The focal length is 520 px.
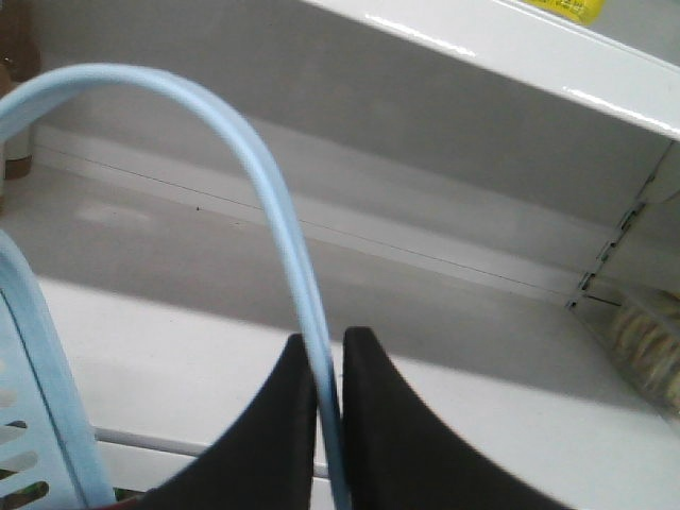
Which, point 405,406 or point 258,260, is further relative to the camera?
point 258,260

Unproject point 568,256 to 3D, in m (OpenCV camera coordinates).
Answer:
(0.325, 0.033, 0.710)

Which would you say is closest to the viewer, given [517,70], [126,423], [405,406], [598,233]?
[405,406]

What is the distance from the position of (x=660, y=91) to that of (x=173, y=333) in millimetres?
345

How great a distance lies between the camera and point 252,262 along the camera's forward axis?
53.7 cm

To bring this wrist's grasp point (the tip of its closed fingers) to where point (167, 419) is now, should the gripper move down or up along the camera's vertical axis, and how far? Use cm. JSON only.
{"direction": "down", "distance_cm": 9.1}

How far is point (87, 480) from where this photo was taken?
0.749 feet

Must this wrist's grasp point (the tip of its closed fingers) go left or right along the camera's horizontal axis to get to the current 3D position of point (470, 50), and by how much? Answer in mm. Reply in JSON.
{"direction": "right", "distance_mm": 63}

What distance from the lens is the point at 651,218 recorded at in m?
0.694

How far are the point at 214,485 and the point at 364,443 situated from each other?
0.085ft

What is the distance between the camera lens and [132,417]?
1.083 feet

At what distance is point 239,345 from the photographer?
16.40 inches

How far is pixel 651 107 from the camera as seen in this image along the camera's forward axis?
0.822 ft

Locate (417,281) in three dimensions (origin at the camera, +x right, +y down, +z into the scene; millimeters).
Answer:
(109, 60, 640)

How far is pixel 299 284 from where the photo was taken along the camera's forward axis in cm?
10.6

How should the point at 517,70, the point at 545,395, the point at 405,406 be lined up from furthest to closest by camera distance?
1. the point at 545,395
2. the point at 517,70
3. the point at 405,406

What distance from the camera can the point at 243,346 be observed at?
16.44 inches

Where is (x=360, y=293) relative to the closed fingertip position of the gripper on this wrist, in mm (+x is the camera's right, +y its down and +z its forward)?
(35, 37, 445)

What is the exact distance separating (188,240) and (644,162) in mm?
551

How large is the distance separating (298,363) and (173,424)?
0.903ft

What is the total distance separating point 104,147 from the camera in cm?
57.5

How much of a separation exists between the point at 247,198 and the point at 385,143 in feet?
0.580

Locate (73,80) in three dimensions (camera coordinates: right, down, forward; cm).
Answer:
(-5.4, -3.2, 11.2)

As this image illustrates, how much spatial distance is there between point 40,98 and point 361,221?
557mm

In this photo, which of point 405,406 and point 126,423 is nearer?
point 405,406

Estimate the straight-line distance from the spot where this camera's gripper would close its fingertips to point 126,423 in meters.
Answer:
0.256

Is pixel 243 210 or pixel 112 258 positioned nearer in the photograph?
pixel 112 258
